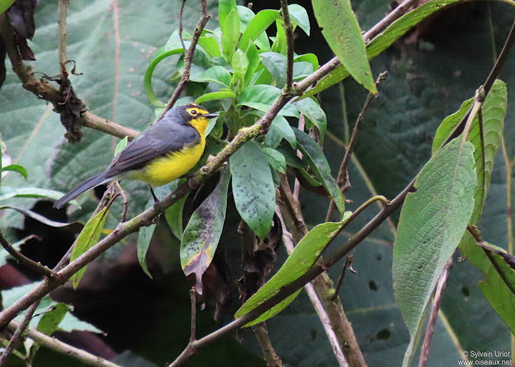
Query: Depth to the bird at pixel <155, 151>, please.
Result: The depth is 40.6 centimeters.
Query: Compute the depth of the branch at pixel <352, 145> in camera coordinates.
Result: 39.9 centimeters.
